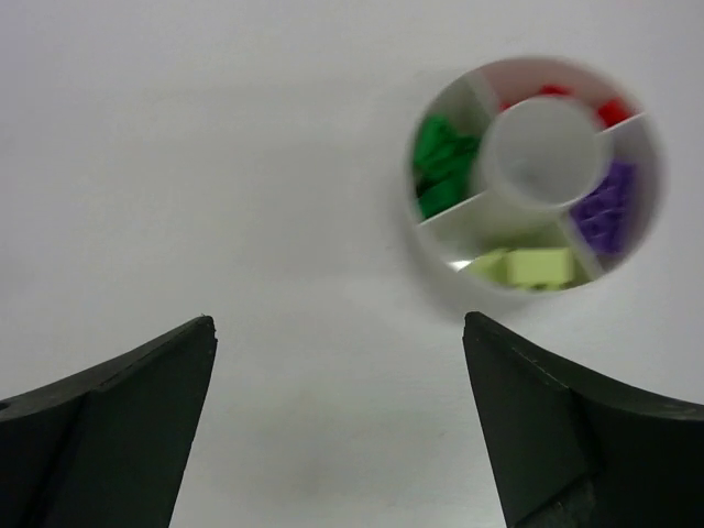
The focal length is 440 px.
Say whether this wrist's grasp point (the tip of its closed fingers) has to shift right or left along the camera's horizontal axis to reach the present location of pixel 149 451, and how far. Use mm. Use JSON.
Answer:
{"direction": "left", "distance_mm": 43}

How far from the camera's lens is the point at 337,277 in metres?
0.347

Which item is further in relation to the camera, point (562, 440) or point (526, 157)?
point (526, 157)

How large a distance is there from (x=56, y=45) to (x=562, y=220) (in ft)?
1.563

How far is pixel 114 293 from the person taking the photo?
1.198ft

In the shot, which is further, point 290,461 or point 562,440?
point 290,461

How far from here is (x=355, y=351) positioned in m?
0.337

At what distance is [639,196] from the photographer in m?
0.256

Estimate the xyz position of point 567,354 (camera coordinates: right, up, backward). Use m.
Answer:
(0.158, -0.065, -0.320)

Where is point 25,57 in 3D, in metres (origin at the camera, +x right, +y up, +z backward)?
(-0.317, 0.202, -0.415)

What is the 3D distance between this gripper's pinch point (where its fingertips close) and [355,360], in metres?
0.194

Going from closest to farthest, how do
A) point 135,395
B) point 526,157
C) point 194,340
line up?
point 135,395
point 194,340
point 526,157

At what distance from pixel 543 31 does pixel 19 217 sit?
488mm

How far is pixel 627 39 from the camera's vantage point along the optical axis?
356 mm

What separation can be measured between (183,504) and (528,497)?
1.048 ft

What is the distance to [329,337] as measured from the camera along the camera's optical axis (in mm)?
340

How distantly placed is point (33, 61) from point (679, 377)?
61.9 centimetres

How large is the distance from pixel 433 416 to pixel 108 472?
10.68 inches

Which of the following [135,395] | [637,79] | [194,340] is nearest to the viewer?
[135,395]

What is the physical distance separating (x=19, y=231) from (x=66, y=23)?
208 mm

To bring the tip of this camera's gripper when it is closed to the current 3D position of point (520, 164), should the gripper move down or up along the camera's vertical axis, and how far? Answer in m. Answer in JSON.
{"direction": "up", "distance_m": 0.076}

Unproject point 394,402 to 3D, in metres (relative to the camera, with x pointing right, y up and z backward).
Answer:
(0.030, -0.102, -0.328)

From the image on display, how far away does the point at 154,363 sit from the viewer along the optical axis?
0.339 ft

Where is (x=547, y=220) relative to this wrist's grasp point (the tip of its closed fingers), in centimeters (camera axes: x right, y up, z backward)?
(11.2, 4.5, -9.0)

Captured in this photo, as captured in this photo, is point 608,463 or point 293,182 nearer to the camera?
point 608,463

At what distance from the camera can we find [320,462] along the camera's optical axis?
12.84 inches

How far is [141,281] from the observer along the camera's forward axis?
36.5cm
